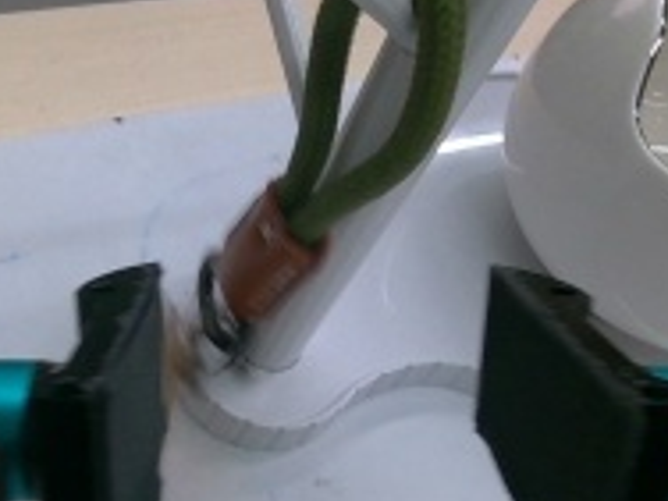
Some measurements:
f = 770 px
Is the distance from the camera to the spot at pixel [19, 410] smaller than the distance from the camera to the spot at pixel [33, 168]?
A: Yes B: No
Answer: A
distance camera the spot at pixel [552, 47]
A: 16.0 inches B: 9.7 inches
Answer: B
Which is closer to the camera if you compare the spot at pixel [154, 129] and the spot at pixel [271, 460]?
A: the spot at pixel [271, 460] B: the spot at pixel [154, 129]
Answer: A
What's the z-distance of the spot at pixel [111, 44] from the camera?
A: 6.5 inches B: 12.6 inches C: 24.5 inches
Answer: B
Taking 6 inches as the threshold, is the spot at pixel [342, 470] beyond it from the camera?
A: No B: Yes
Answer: B
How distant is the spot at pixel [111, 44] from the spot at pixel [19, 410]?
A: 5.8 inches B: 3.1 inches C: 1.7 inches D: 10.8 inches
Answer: D
